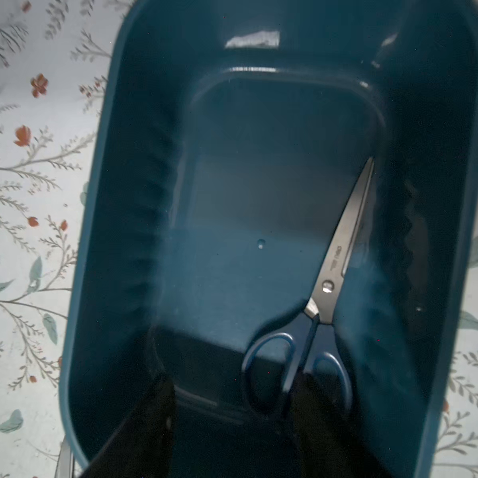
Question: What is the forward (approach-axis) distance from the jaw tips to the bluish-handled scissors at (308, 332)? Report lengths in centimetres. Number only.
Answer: 6.5

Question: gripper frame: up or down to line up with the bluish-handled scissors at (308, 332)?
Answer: down

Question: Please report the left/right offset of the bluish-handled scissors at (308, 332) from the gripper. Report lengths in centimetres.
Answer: right by 4.4

